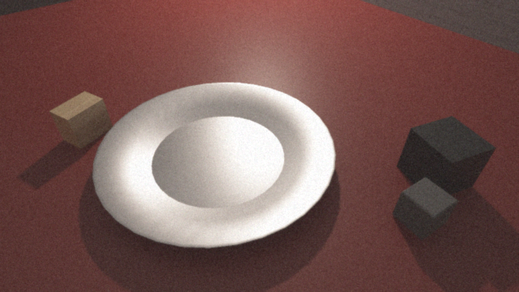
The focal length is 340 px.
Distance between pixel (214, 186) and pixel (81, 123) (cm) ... 17.7
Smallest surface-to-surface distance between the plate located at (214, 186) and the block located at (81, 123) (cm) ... 2.2
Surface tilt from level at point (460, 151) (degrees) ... 0
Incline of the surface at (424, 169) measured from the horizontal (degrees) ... 90
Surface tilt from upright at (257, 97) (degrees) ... 70
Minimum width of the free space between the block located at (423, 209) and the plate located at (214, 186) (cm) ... 6.4
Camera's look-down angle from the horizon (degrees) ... 42
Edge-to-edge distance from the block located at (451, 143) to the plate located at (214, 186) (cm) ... 7.2
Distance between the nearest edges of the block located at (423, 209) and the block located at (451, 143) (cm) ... 1.2
